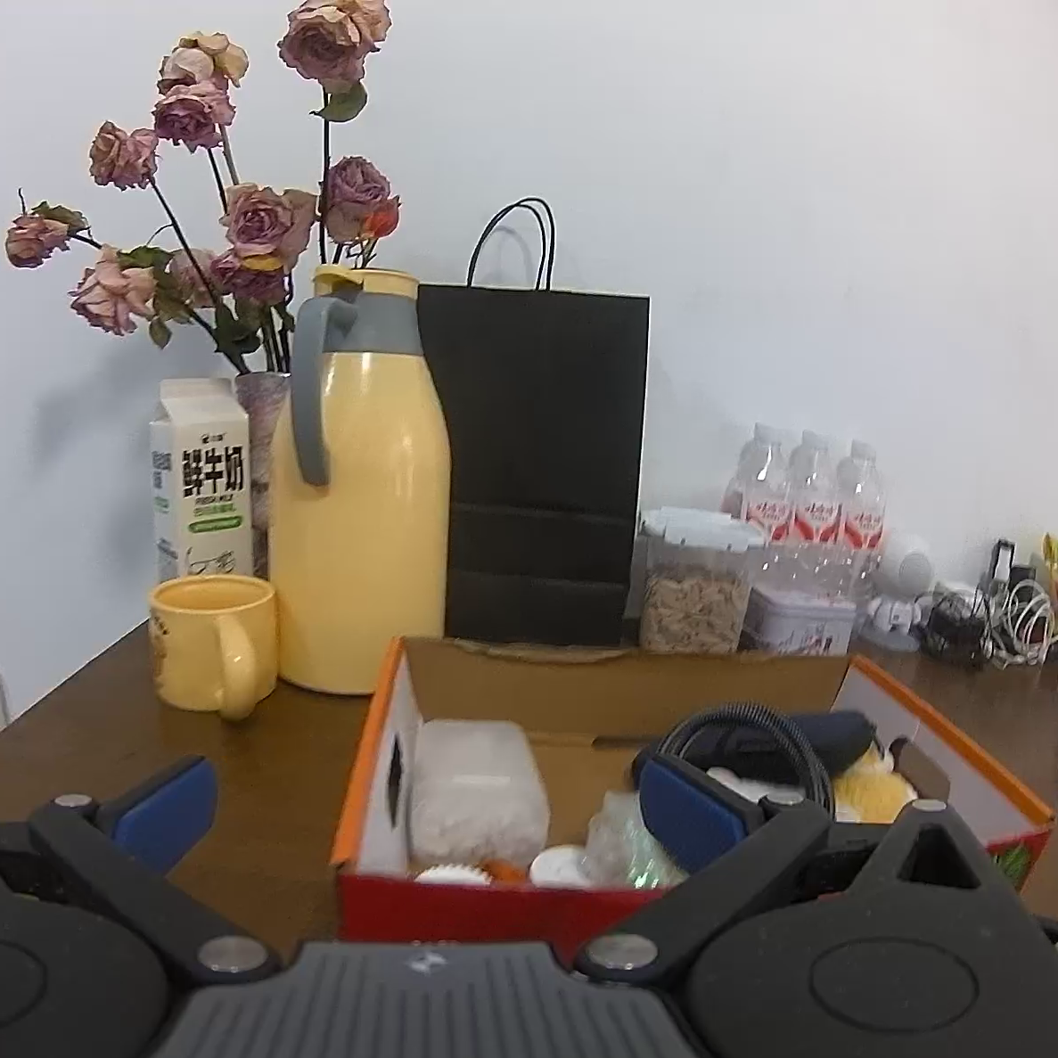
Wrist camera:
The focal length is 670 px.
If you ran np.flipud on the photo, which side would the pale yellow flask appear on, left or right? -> left
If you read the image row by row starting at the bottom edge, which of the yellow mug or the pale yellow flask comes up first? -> the yellow mug
